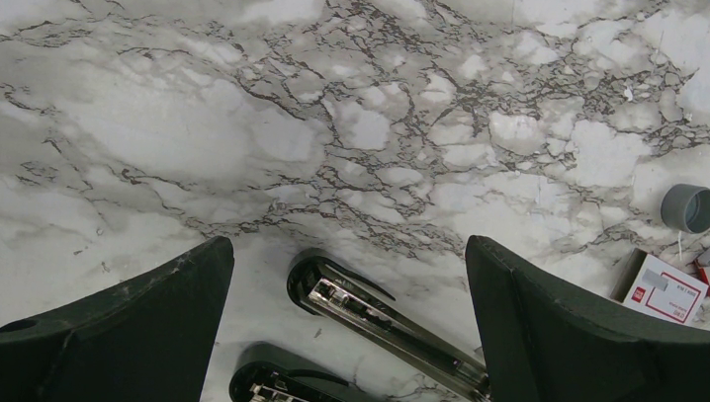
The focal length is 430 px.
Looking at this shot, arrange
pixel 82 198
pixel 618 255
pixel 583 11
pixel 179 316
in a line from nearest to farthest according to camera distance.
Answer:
pixel 179 316 < pixel 82 198 < pixel 583 11 < pixel 618 255

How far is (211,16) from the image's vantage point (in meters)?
0.200

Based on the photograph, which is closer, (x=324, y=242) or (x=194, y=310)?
(x=194, y=310)

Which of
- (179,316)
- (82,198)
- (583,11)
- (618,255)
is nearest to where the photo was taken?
(179,316)

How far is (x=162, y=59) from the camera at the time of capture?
7.82 inches

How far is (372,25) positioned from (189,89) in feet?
0.314

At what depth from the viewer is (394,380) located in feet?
0.864

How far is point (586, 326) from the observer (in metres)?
0.071

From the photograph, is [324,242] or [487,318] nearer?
[487,318]

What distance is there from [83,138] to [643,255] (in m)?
0.335

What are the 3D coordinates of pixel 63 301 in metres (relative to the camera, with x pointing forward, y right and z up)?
(0.210, -0.140, -0.048)

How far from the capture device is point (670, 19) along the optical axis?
0.847ft

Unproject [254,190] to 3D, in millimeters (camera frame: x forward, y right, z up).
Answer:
(221, -51, 6)

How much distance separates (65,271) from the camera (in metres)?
0.208

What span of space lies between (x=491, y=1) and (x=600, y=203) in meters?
0.148

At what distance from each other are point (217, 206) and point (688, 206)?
295 mm

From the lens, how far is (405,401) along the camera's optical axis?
0.268 metres

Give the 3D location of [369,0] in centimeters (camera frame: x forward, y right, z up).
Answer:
(21.4, 0.7, 10.2)

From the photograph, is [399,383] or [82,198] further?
[399,383]

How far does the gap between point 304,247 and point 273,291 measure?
1.15 inches

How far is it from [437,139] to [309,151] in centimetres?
7.2

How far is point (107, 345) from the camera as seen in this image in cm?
7.8

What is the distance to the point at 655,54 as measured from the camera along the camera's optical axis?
261mm
